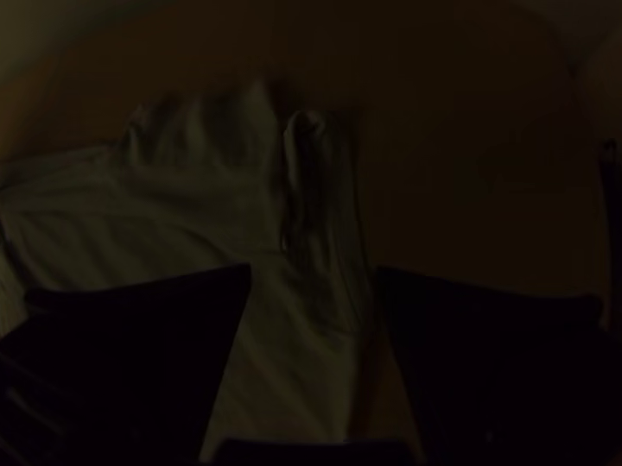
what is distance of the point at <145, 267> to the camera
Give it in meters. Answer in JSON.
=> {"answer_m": 0.253}
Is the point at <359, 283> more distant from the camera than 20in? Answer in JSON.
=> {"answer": false}
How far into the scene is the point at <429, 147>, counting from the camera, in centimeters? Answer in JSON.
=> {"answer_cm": 24.7}
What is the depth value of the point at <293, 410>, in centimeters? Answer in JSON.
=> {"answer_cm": 23.0}
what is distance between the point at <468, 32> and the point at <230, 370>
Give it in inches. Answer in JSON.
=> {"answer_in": 17.5}
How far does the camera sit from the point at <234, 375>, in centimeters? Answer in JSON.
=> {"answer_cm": 23.8}
